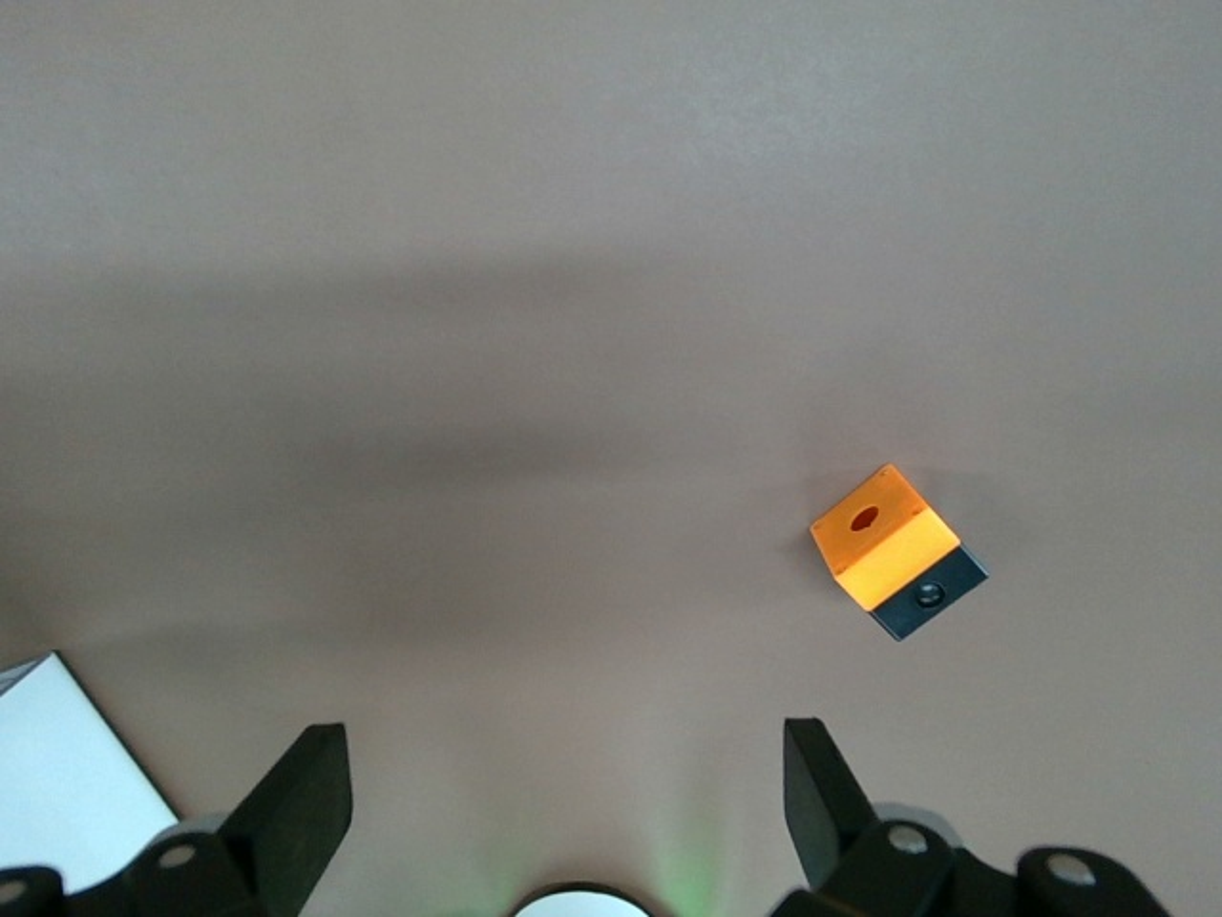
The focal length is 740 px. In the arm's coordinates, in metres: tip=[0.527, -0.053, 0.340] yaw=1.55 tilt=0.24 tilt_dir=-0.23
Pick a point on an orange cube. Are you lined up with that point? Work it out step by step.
Orange cube: at (881, 539)
Going straight down, the gripper lands at: (619, 375)
Offset right in the picture ~ 0.158 m
Offset up in the picture ~ -0.084 m
Picture right, in the arm's axes = (cos(yaw), sin(yaw)) = (cos(1.55), sin(1.55)) = (0.021, 1.000)
Picture up, in the arm's axes = (-sin(yaw), cos(yaw)) = (-1.000, 0.021)
Move = offset right * picture right + offset up * picture up = 0.158 * (0.021, 1.000) + (-0.084) * (-1.000, 0.021) = (0.087, 0.156) m
Target = tip + move = (0.527, -0.053) + (0.087, 0.156) = (0.614, 0.103) m
Length of the move = sqrt(0.087**2 + 0.156**2) = 0.179 m
Lined up (within 0.02 m)? 0.179 >= 0.02, so no
